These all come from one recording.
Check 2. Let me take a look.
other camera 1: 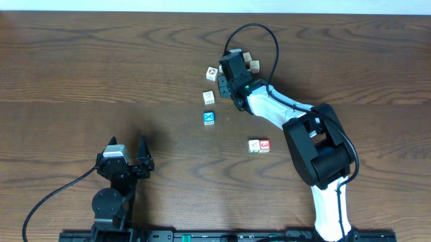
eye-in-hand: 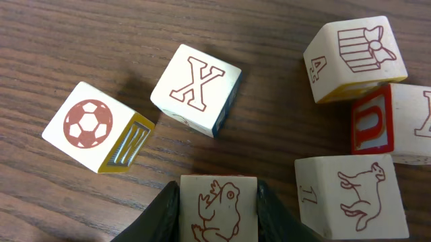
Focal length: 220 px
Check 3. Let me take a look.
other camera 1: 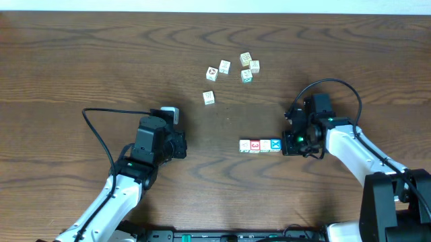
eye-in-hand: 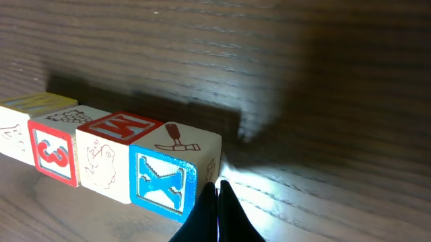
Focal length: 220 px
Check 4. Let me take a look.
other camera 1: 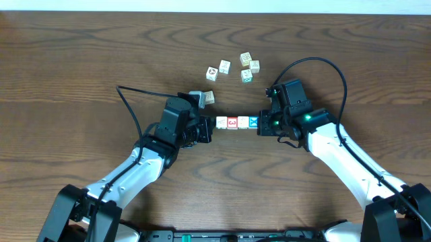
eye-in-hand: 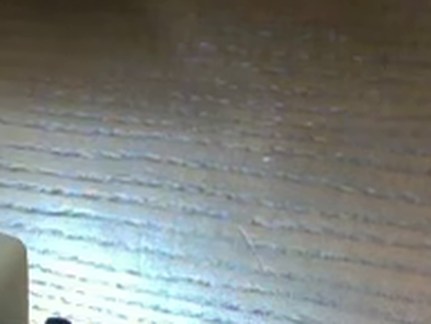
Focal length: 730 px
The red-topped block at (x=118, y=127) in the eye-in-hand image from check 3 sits 101mm from the camera.
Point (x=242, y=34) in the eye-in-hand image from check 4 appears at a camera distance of 167mm.
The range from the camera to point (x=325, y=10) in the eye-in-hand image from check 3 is 76mm.
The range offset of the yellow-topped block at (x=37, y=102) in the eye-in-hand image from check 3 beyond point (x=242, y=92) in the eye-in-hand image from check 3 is 25mm.
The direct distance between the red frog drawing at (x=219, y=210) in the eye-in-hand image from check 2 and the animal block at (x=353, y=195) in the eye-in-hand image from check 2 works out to 50mm.
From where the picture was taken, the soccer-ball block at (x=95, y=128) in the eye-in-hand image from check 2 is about 89mm away.
